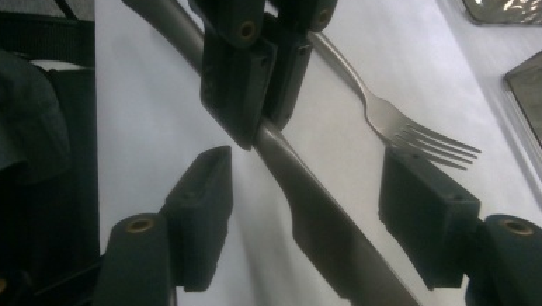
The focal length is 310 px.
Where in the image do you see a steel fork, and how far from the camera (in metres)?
[403,129], 0.176 metres

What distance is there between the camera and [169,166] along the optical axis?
0.140 metres

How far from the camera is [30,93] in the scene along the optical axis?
0.630ft

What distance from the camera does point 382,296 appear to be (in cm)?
9.4

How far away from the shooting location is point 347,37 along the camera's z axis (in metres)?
0.195

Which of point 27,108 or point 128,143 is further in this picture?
point 27,108

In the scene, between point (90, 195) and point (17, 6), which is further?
point (17, 6)

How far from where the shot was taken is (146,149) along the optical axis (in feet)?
0.460

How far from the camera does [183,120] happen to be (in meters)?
0.149

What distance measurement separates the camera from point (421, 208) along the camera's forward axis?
73 mm

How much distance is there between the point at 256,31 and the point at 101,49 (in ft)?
0.365

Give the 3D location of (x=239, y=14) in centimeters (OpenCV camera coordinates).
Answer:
(-0.7, -3.3, 7.2)

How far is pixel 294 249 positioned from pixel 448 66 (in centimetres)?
16.8

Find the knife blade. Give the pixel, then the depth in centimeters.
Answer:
(326, 237), 9.9 centimeters

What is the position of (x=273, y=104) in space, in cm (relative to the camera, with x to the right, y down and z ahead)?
(0.1, -1.7, 10.7)

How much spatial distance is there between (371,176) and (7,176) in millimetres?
185

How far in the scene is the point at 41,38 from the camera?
0.282 metres

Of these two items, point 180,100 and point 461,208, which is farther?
point 180,100

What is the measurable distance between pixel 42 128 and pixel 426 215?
210 millimetres
